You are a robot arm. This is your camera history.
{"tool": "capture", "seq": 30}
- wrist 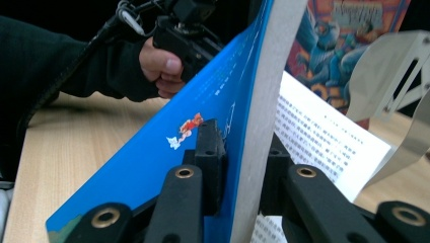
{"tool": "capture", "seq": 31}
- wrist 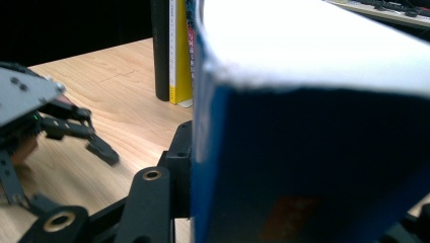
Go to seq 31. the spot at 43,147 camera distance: 31.1 cm
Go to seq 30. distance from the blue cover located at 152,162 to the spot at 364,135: 12.1 cm
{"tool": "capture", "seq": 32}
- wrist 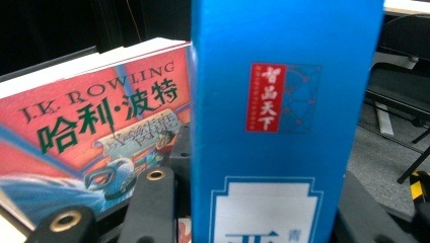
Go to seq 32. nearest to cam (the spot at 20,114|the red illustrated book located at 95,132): the spot at 20,114
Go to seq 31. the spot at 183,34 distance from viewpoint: 35.1 cm
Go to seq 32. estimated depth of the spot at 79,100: 15.4 cm
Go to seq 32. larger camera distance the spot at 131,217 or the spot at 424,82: the spot at 424,82
